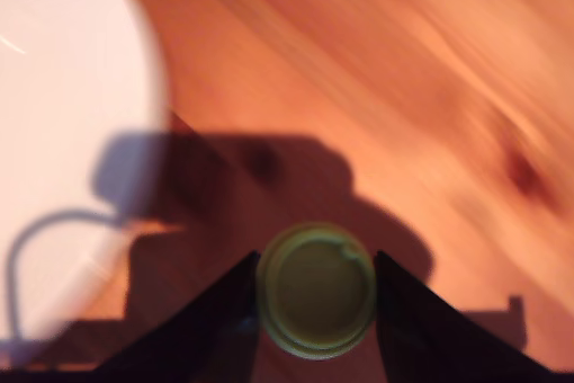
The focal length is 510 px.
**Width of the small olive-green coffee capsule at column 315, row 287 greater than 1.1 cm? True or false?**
True

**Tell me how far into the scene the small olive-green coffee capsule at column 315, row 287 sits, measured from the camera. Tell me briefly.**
Maybe 11.5 cm.

